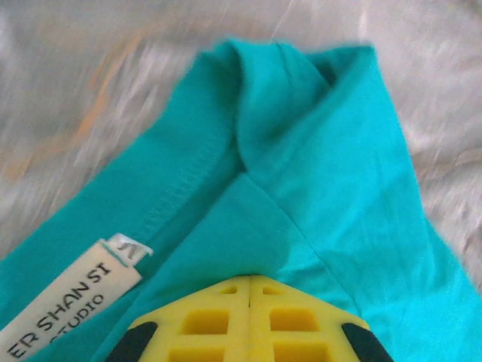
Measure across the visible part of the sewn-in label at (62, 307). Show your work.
True span ≈ 1.3 cm
Opposite edges: (46, 287), (77, 325)
Span in the image = √((77 − 46)² + (325 − 287)²) = 49 px
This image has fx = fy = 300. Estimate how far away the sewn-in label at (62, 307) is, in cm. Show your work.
Depth = focal length × true span ÷ span in the image = 300 × 1.3 ÷ 49 = 8.0 cm
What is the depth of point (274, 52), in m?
0.10
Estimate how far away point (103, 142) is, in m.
0.09
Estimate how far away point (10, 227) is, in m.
0.08
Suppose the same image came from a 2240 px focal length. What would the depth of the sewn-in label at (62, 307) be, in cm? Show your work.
Depth = focal length × true span ÷ span in the image = 2240 × 1.3 ÷ 49 = 59.4 cm
